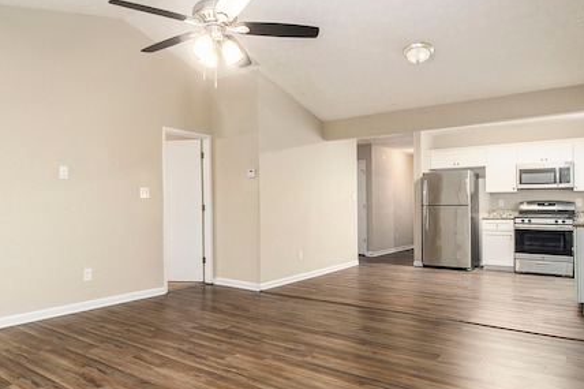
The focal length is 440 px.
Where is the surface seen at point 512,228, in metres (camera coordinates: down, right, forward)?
(0.56, 3.43, 7.17)

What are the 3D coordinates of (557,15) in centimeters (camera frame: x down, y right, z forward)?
(-153, 229, 415)

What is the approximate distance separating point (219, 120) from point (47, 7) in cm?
242

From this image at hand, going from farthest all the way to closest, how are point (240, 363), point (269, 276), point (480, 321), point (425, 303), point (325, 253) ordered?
point (325, 253)
point (269, 276)
point (425, 303)
point (480, 321)
point (240, 363)

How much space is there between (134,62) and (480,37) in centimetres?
372

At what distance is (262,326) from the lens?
3953 millimetres

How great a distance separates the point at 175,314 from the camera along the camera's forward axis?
4386 millimetres

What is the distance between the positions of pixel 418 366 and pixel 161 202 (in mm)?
3628

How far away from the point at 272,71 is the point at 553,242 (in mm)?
4807

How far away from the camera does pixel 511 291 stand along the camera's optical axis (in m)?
5.59

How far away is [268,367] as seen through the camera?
2.92m

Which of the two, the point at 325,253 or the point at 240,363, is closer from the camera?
the point at 240,363

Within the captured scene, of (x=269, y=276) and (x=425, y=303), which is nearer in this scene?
(x=425, y=303)

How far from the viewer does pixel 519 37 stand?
4.49 metres

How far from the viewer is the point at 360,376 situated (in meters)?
2.81

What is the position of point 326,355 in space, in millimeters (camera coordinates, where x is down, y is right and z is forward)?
(1191, 253, 3195)

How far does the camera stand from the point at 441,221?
7.64m

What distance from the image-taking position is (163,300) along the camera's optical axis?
5.02m

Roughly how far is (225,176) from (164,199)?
36.0 inches

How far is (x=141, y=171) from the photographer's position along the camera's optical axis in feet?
17.0

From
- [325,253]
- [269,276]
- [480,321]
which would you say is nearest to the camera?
[480,321]

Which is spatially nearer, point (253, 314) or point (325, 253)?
point (253, 314)

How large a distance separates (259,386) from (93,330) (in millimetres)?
1977
